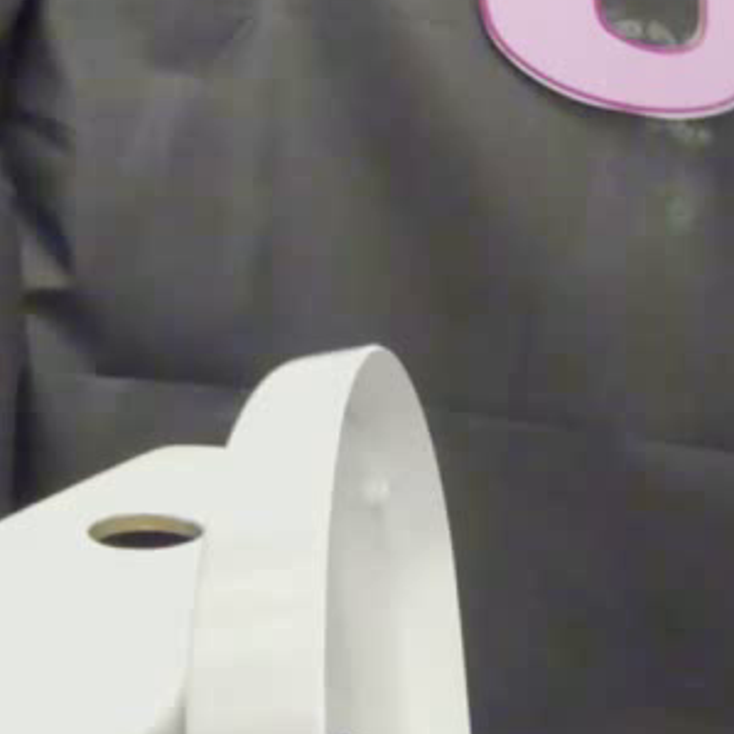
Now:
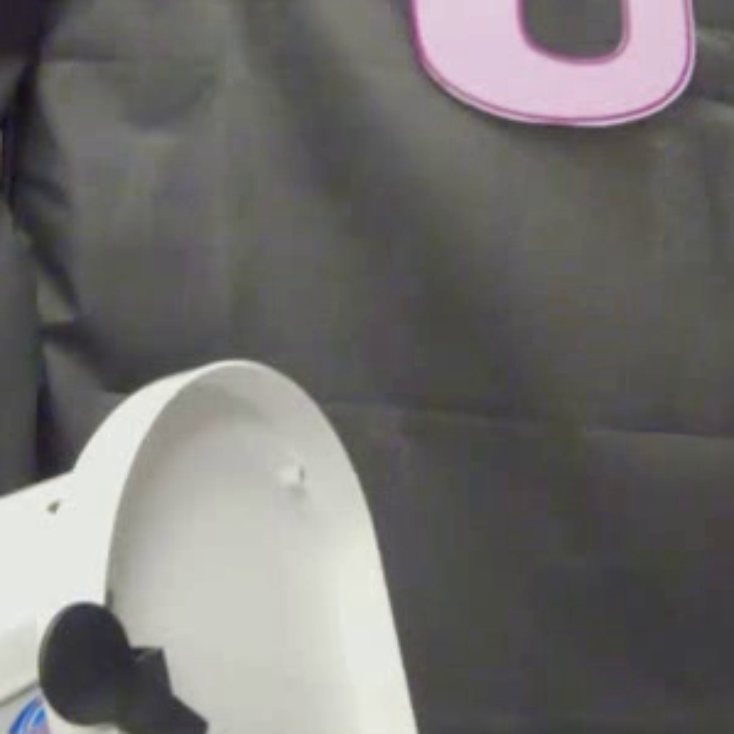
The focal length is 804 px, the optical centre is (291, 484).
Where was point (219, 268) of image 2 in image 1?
[237, 236]
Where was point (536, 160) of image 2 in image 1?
[595, 148]
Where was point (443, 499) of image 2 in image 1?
[467, 511]
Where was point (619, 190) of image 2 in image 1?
[675, 187]
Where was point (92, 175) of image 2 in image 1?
[99, 115]
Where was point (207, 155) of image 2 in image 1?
[234, 105]
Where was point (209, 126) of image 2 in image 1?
[239, 73]
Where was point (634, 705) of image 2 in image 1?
[639, 730]
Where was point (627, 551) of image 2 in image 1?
[652, 571]
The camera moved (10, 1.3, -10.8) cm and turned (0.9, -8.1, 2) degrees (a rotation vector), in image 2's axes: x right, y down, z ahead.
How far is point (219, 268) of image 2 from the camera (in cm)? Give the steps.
Match in image 1: (237, 236)
Lens distortion: too large to triangulate
Depth by eye ≈ 71.6 cm
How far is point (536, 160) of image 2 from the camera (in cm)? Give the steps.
Match in image 1: (595, 148)
Lens distortion: too large to triangulate
Depth by eye ≈ 65.7 cm
